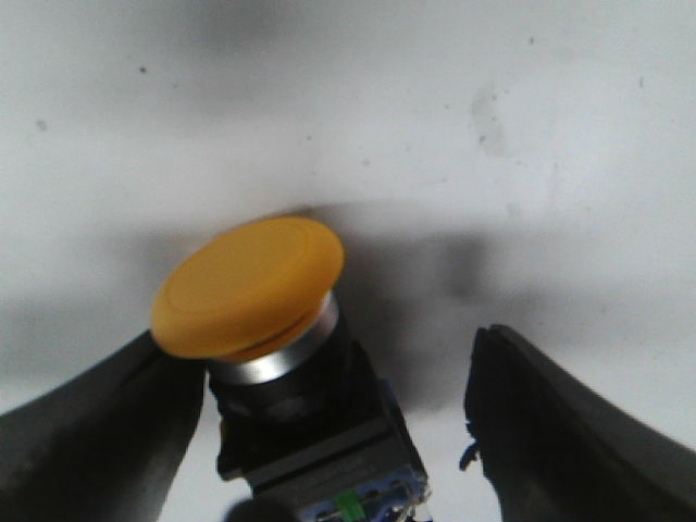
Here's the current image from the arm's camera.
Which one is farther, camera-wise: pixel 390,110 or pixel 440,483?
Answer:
pixel 440,483
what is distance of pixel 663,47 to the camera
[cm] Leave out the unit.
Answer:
12
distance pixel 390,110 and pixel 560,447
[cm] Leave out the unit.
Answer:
7
